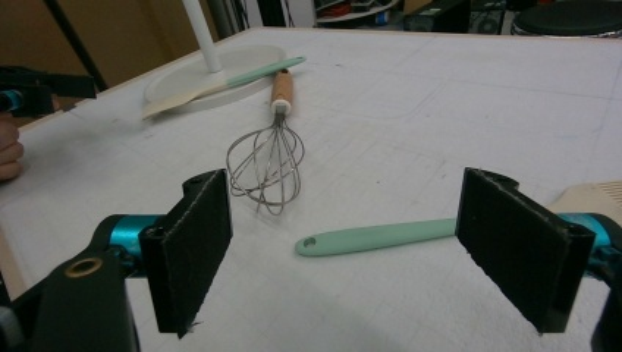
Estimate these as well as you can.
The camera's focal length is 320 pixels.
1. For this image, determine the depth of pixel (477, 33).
Its depth is about 61.5 in.
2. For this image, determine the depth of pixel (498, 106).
Its depth is about 10.8 in.
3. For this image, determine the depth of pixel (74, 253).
Its depth is about 9.0 in.
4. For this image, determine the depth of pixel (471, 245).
Its depth is about 3.7 in.
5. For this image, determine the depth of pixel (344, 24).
Its depth is about 112.6 in.
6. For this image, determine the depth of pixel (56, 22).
Its depth is about 59.4 in.
